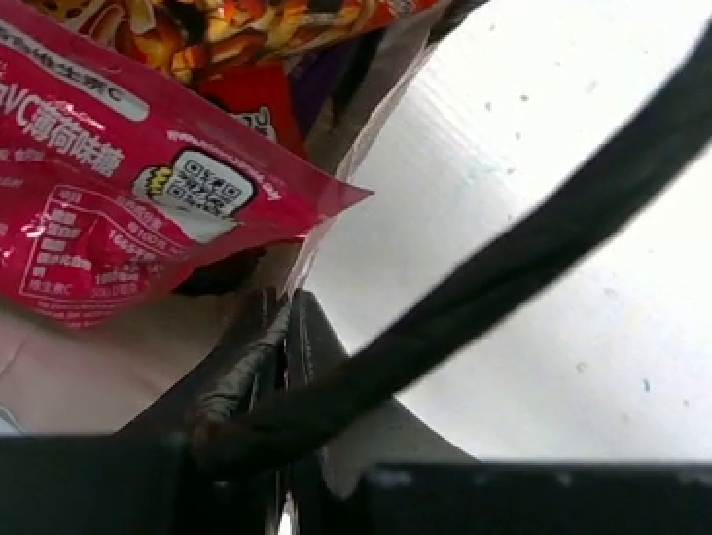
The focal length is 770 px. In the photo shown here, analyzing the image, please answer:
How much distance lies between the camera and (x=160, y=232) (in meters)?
0.136

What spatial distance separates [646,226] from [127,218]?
272 millimetres

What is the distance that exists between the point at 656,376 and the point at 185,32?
0.297 m

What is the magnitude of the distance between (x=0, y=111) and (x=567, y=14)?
273mm

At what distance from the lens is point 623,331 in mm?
355

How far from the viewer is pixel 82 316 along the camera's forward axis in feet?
0.484

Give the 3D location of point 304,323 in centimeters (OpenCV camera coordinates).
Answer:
(-0.8, 0.9, 12.2)

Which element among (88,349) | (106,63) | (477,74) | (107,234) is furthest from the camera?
(477,74)

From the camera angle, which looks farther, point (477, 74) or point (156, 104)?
point (477, 74)

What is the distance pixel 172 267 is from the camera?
14.4 cm

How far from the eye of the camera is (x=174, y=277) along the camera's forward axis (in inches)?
5.77

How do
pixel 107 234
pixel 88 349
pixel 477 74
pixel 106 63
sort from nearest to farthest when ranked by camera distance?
pixel 106 63, pixel 107 234, pixel 88 349, pixel 477 74

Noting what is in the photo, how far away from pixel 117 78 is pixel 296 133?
0.158ft

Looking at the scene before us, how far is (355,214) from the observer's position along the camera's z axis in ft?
1.108

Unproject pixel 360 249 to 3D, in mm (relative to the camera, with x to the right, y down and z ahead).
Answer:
(2, -8, 341)

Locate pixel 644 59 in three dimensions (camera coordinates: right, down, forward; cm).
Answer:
(12.4, -9.0, 33.3)

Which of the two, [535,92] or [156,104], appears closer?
[156,104]

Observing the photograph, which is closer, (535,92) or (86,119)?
(86,119)

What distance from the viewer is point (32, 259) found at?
13.6cm

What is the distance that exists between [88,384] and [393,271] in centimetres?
19.9

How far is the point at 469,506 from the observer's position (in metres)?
0.033

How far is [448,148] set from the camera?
0.335 m

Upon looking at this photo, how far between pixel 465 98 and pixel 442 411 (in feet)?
0.461
